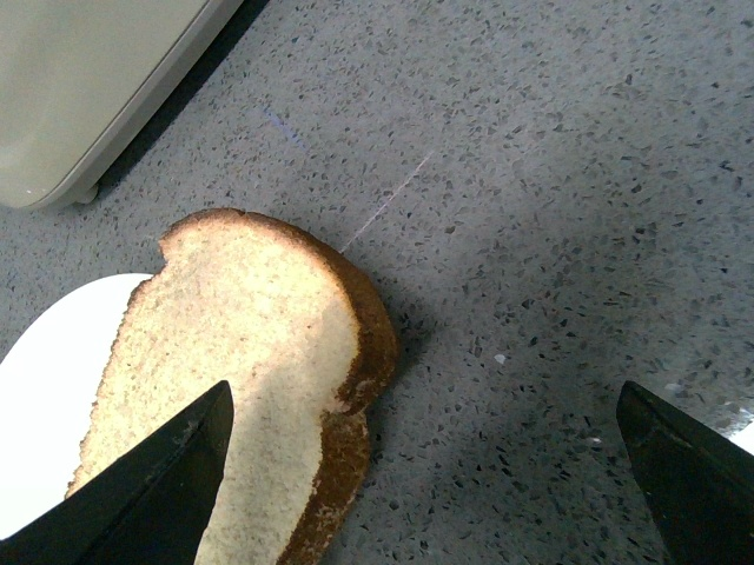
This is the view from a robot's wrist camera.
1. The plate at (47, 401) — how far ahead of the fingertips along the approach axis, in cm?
8.0 cm
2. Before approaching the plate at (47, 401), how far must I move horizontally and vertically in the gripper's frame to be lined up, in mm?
left 158 mm, down 81 mm
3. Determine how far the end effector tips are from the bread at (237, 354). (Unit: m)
0.057 m
